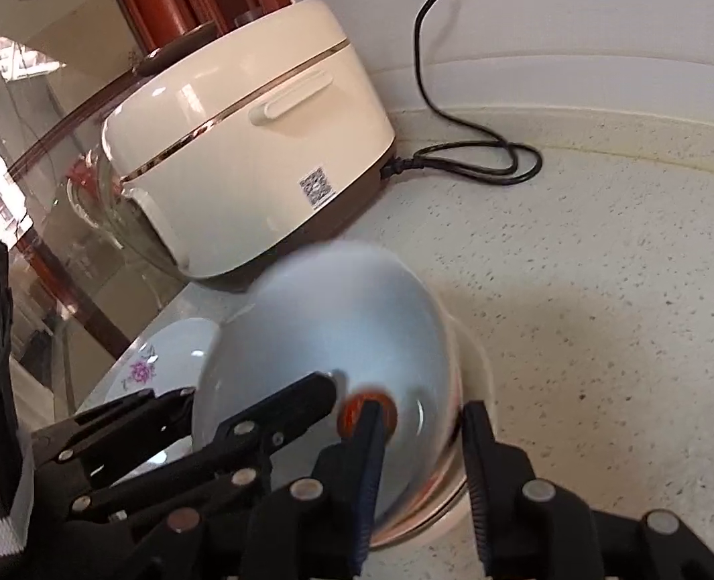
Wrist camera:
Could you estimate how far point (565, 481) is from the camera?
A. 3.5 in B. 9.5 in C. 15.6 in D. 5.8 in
D
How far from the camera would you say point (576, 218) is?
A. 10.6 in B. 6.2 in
A
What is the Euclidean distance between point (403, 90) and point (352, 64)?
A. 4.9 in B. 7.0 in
A
